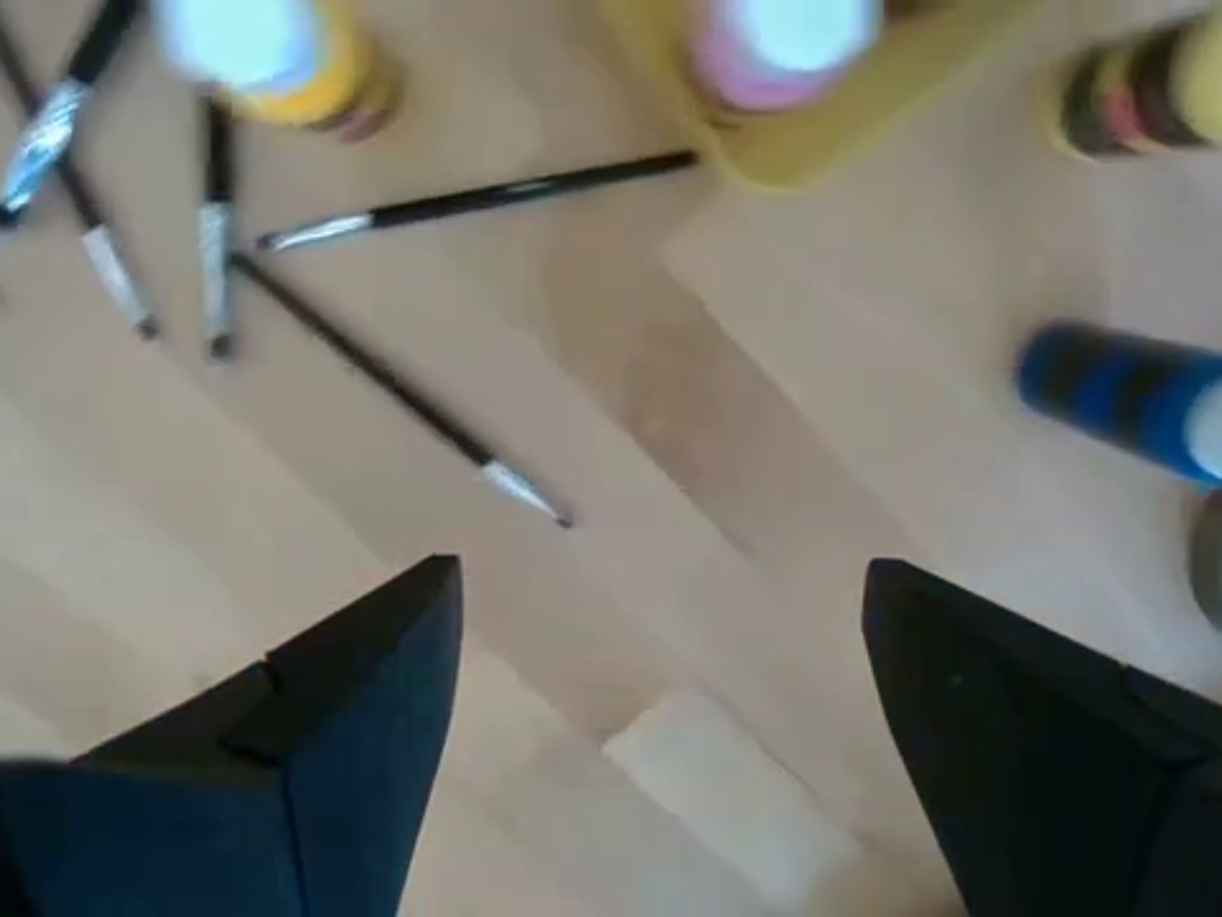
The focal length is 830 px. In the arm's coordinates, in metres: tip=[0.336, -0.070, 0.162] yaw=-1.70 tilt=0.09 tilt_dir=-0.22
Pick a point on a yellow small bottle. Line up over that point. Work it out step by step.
Yellow small bottle: pixel (281, 59)
Spot straight below the gripper: (622, 370)
Offset right in the image ≈ -0.071 m
Offset up in the image ≈ 0.078 m
Image right, in the arm's axes = (cos(yaw), sin(yaw)) = (cos(-1.70), sin(-1.70)) = (-0.129, -0.992)
Image up, in the arm's axes = (-sin(yaw), cos(yaw)) = (0.992, -0.129)
Move = offset right × image right + offset up × image up = -0.071 × (-0.129, -0.992) + 0.078 × (0.992, -0.129) = (0.087, 0.060) m
New position = tip + move = (0.336, -0.070) + (0.087, 0.060) = (0.423, -0.010) m
Distance to move = √(0.087² + 0.060²) = 0.106 m
Lined up before the move (within 0.02 m)? 0.106 ≥ 0.02, so no
